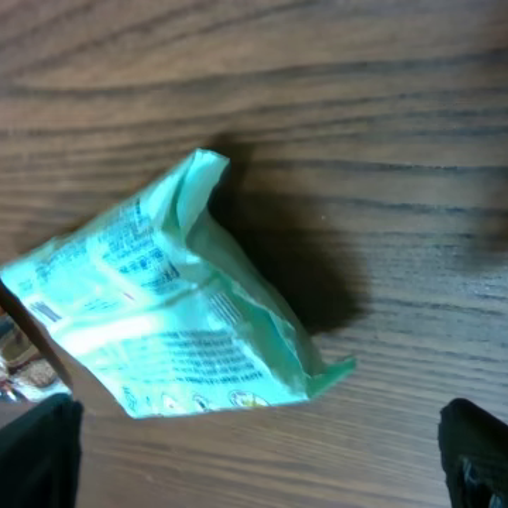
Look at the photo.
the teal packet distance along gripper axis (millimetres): 36
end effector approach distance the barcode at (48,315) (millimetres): 60
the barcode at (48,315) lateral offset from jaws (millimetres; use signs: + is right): -77
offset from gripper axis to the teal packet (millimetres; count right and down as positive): -33, -8
